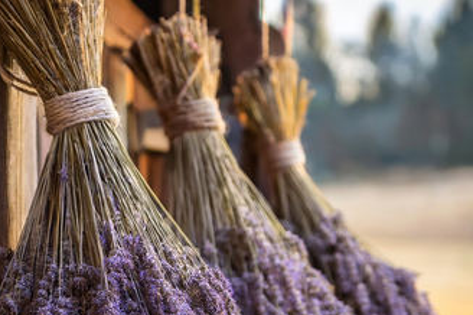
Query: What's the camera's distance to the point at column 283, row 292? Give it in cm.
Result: 87.9 cm
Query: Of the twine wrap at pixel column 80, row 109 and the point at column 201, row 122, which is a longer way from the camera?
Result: the point at column 201, row 122
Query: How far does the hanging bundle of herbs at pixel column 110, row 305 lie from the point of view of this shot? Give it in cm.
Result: 70.6 cm
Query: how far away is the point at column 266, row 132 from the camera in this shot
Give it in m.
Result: 1.060 m
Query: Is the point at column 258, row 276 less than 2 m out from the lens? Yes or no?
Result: yes
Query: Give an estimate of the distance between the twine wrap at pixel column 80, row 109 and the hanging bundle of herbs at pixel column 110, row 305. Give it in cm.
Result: 16.2 cm
